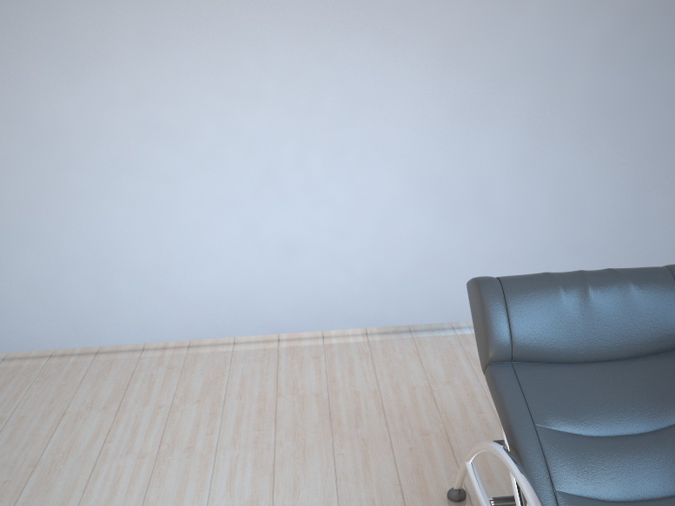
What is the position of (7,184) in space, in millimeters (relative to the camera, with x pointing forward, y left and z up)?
(3995, 1671, 347)

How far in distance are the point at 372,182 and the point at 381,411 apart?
124 cm

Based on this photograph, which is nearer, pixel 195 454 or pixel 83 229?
pixel 195 454

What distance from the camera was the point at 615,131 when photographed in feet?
13.4

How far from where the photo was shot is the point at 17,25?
376 cm

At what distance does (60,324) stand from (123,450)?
1153mm

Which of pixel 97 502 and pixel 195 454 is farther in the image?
pixel 195 454

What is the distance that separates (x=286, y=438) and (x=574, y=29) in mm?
2482

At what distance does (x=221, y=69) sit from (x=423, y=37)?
102cm

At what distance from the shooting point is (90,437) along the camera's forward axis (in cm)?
347

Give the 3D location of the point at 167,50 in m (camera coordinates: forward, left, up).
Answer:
(3.83, 0.83, 0.99)

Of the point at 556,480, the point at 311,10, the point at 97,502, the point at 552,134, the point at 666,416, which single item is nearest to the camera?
the point at 556,480

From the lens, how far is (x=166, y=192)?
4.05 m

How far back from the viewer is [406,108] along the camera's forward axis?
13.1ft

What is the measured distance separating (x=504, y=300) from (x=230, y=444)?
1.53 metres

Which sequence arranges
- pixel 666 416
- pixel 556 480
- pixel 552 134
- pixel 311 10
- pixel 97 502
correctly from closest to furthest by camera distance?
pixel 556 480, pixel 666 416, pixel 97 502, pixel 311 10, pixel 552 134

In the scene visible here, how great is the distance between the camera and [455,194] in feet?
13.6

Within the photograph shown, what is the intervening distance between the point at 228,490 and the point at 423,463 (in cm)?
79

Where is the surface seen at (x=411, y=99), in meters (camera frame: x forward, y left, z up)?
(3.97, -0.38, 0.79)

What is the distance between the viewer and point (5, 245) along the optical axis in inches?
161

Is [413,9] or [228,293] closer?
[413,9]

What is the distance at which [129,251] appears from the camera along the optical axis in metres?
4.14

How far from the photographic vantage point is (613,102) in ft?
13.2
